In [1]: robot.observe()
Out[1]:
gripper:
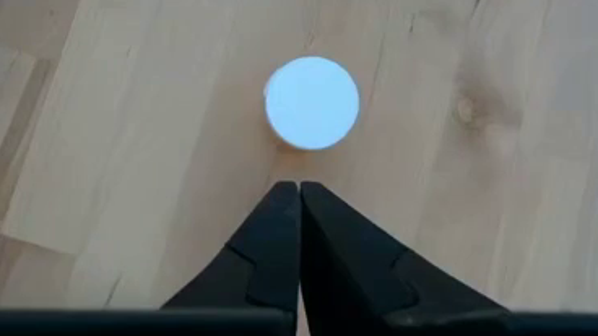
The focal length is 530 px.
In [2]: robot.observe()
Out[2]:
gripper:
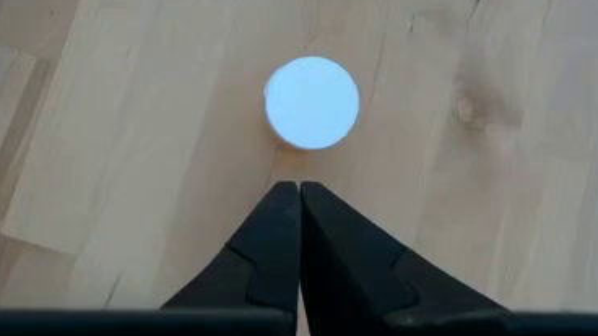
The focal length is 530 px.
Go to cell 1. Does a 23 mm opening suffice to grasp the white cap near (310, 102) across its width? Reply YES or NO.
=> NO
